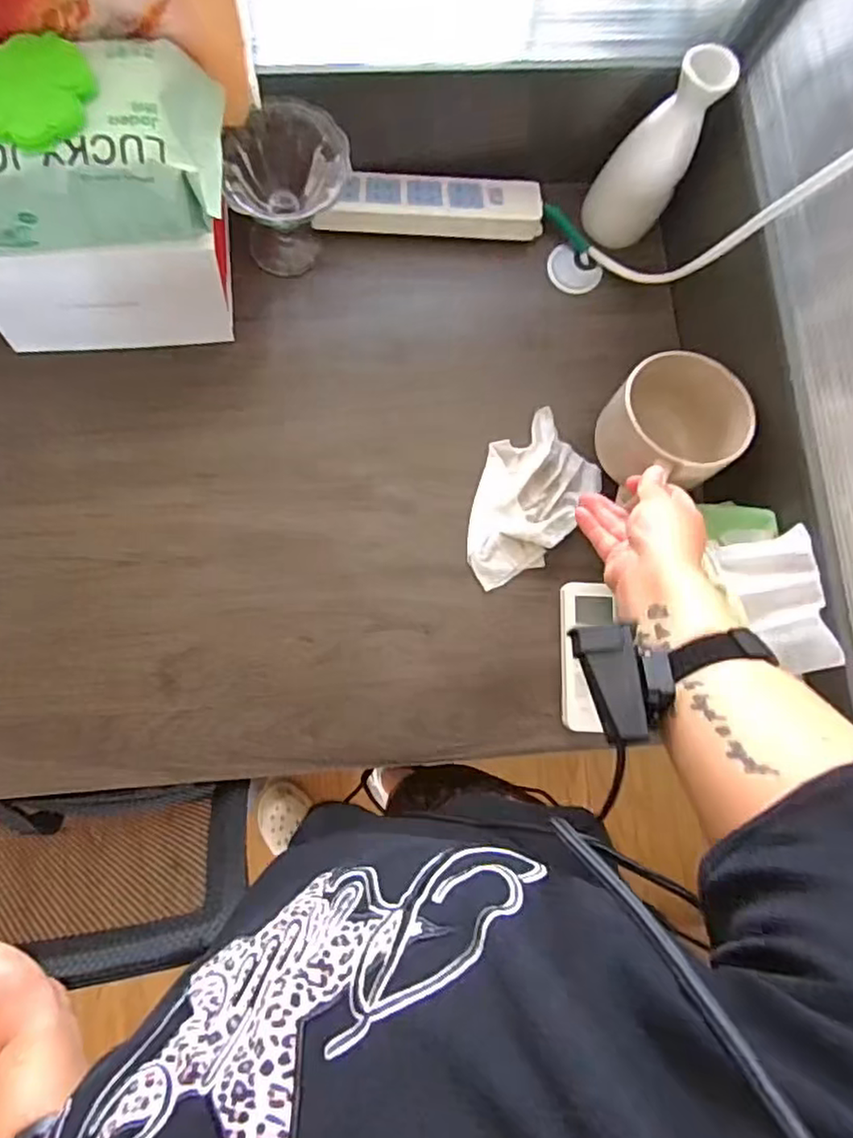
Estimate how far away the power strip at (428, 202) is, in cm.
63.7
